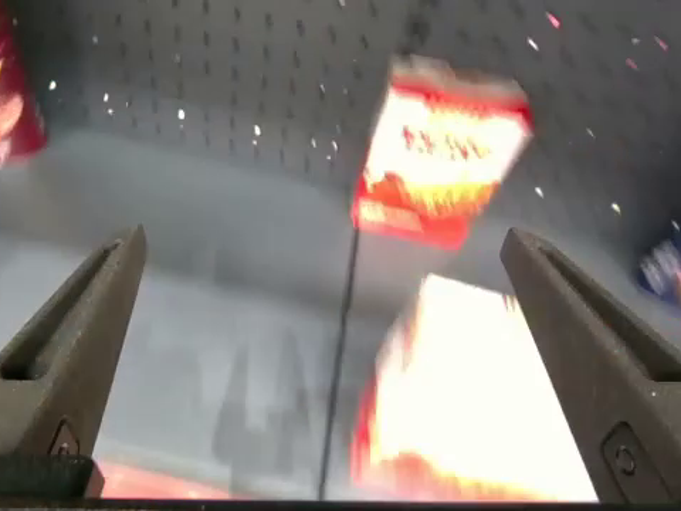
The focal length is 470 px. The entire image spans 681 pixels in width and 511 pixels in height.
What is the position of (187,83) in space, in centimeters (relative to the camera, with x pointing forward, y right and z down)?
(41.9, -14.3, -16.2)

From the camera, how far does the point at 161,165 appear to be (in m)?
0.444

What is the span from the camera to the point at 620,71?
0.384 meters

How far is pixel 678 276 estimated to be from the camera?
0.443 m

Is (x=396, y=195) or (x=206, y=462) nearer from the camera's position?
(x=206, y=462)

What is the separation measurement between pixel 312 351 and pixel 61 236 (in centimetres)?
23.4

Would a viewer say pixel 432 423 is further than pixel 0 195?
No

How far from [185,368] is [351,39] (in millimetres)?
292

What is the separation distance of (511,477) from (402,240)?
9.47 inches

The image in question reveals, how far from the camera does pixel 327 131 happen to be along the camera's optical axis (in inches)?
17.48

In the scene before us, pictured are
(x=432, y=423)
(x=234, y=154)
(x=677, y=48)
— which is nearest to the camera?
(x=432, y=423)

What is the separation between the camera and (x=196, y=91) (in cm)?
42.5

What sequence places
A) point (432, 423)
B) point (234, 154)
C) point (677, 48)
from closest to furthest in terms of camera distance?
point (432, 423) < point (677, 48) < point (234, 154)

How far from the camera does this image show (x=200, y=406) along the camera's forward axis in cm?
30.8

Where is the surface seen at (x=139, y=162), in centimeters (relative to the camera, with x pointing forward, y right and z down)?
(44.1, -20.1, -9.3)

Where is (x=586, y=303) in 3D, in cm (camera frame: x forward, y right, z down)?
(10.1, 5.1, 1.0)

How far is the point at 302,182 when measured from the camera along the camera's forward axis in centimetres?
46.8

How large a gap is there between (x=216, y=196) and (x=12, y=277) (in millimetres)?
185

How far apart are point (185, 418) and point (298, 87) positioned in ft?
0.963

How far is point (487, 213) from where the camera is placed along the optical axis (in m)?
0.490

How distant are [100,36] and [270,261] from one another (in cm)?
25.1

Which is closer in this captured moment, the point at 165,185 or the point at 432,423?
the point at 432,423

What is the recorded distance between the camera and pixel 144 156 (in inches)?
17.56
